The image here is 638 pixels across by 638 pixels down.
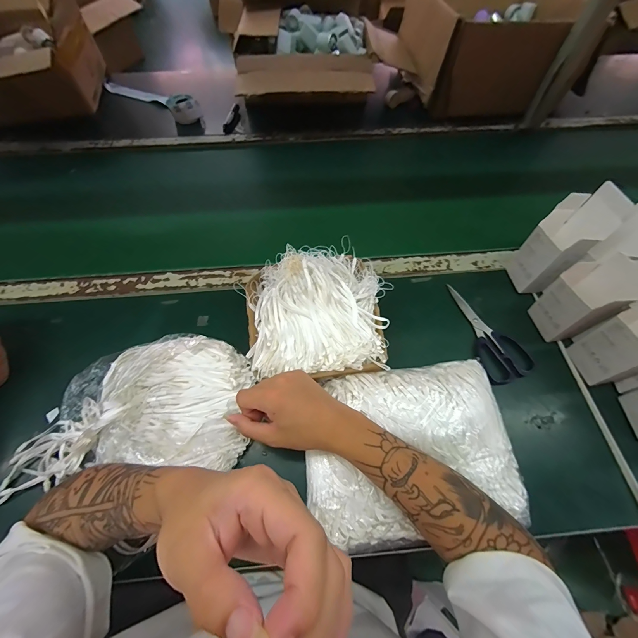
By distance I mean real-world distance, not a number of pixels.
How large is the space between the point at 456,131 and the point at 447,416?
74.8 cm

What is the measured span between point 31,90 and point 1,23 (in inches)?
16.65

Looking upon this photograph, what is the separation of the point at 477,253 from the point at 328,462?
47.6 centimetres

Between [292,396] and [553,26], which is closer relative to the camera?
[292,396]

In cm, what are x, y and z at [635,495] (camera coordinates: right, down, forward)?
(40.3, 22.4, 38.0)

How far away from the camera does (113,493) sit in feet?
0.830

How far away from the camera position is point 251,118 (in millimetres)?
834

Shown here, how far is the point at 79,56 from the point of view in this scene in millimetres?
775

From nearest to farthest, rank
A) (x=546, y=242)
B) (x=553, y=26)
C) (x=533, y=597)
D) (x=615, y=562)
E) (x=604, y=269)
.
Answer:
(x=533, y=597), (x=604, y=269), (x=546, y=242), (x=553, y=26), (x=615, y=562)

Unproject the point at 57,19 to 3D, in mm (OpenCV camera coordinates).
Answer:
(-581, -664, 662)

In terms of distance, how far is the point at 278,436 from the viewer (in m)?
0.335

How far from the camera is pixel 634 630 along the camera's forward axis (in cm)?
82.9

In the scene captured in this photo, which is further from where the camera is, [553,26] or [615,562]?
[615,562]

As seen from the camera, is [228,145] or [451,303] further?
[228,145]

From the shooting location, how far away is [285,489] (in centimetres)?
16.1

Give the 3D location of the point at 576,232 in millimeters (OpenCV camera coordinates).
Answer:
(381, -128, 441)

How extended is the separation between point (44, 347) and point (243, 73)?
2.459 feet

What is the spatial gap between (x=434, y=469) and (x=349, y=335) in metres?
0.194

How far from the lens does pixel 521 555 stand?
285 millimetres

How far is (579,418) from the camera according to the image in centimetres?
43.8

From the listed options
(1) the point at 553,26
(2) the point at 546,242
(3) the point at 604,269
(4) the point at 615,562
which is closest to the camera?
(3) the point at 604,269

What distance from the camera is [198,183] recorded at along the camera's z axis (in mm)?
655

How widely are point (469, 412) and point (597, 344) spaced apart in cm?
21.7
